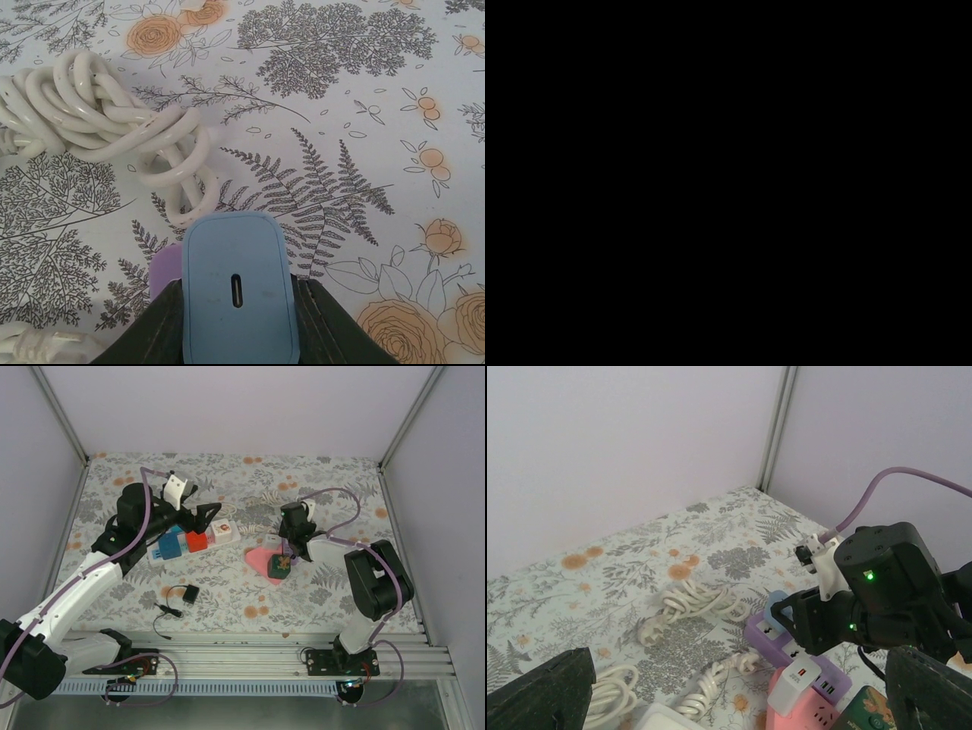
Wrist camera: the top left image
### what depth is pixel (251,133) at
0.191 m

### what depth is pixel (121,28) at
0.237 m

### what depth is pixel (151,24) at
0.236 m

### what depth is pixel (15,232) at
0.174 m

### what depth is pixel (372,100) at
0.196 m

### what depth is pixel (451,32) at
0.216 m

